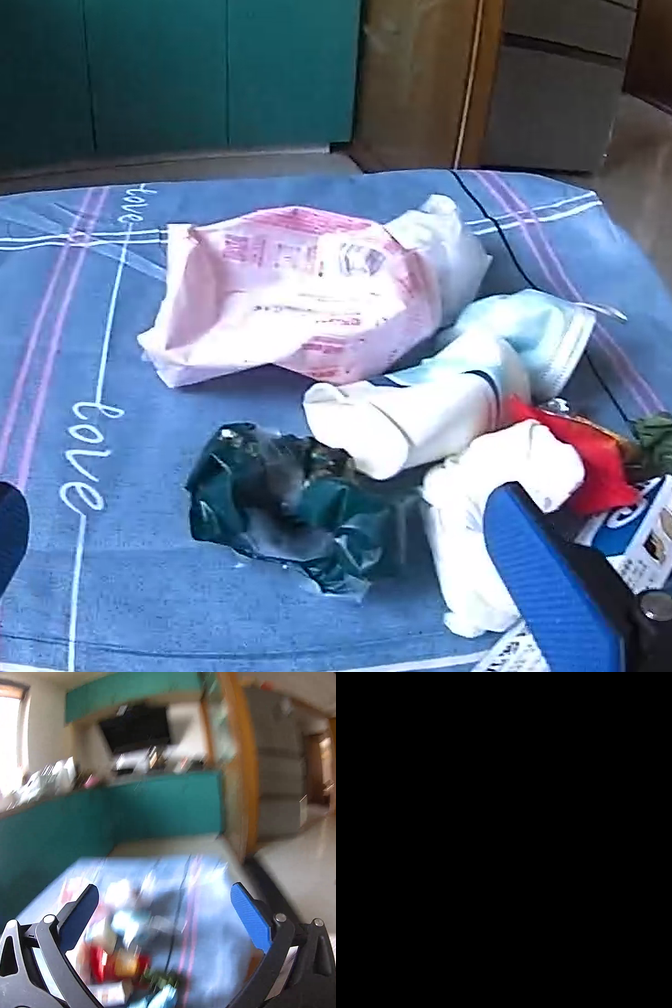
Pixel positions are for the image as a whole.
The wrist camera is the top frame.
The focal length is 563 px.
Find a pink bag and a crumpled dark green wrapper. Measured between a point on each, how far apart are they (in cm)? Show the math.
Pink bag: pixel (296, 299), depth ≈ 26.2 cm
Crumpled dark green wrapper: pixel (285, 516), depth ≈ 19.0 cm
Gap across the image ≈ 8.0 cm
Depth gap = 26.2 - 19.0 = 7.2 cm
Total distance = √(gap across the image² + depth gap²) = √(8.0² + 7.2²) = 10.8 cm
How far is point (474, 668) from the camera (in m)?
0.16
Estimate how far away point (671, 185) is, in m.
2.01
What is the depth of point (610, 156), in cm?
219.2
